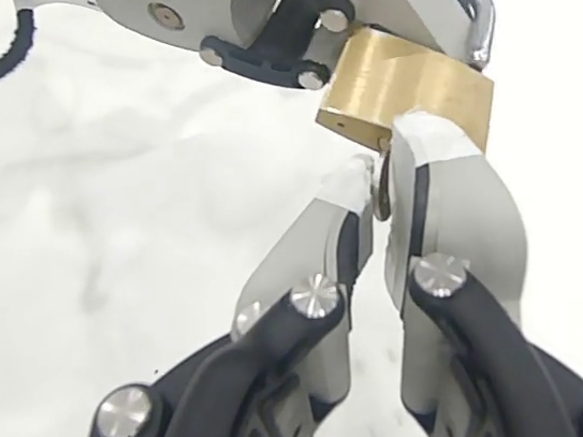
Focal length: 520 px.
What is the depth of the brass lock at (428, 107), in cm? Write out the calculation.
Actual size ≈ 4.5 cm
Edge pixels: (334, 75), (489, 129)
Apparent size = √((489 − 334)² + (129 − 75)²) = 164 px
Depth = focal length × actual size ÷ apparent size = 520 × 4.5 ÷ 164 = 14.3 cm
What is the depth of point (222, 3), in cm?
14.5
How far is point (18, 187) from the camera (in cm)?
28.6
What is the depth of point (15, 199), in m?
0.283
